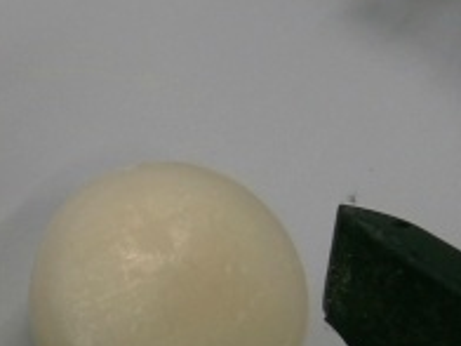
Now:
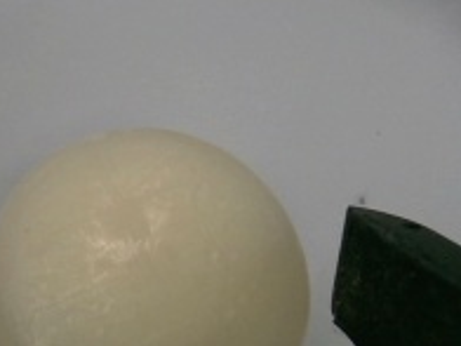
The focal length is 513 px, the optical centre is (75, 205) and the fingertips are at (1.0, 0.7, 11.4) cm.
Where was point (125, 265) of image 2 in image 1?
[154, 274]
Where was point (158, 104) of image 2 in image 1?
[176, 141]
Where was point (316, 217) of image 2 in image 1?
[313, 240]
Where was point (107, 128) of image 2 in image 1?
[131, 160]
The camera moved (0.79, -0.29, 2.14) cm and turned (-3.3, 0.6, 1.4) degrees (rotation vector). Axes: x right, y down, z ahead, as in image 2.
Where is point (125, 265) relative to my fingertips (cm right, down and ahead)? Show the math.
Same point in image 1: (154, 274)
Lens distortion: small
Without the rotation = (154, 274) rotated by (3.3, -0.6, -1.4) degrees = (149, 242)
Parallax in x = 149 - 125 = 24 px
Pixels from centre = 149 - 75 = 74 px
Depth = (focal length * move right - pixels from centre * move ahead) / parallax = (513 * 0.79 - 74 * 2.14) / 24 = (405.27 - 158.36) / 24 = 246.91 / 24 = 10.3 cm
Right of the camera = (x - centre x) * depth / focal length = (125 - 75) * 10.3 / 513 = 1.0 cm
Down from the camera = (y - centre y) * depth / focal length = (265 - 205) * 10.3 / 513 = 1.2 cm
From the fingertips = (right, down, depth) - fingertips = (1.0, 1.2, 10.3) - (1.0, 0.7, 11.4) = (0.0, 0.5, -1.1) cm
Between the fingers? yes
